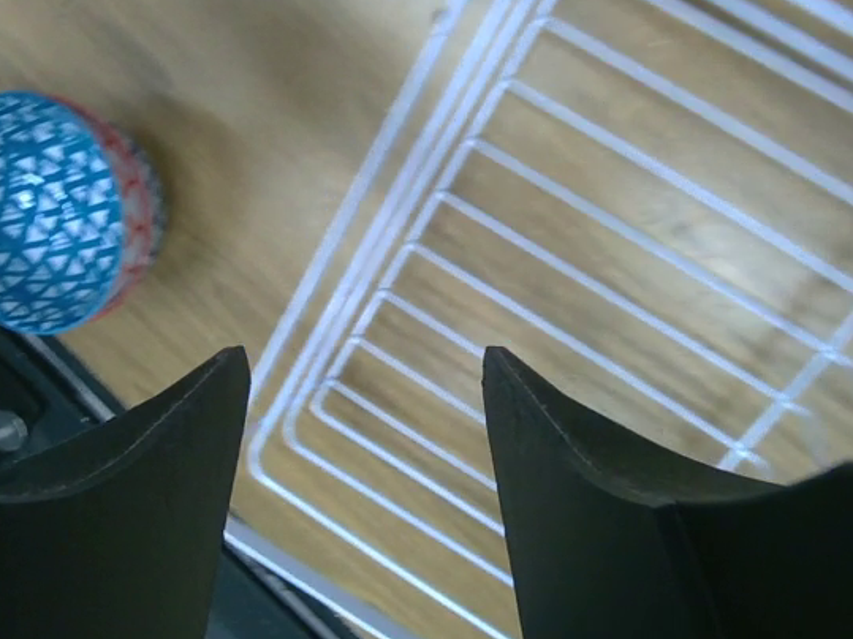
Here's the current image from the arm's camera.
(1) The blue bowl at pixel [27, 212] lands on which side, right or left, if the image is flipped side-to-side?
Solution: right
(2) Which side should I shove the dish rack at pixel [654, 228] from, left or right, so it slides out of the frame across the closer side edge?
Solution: left
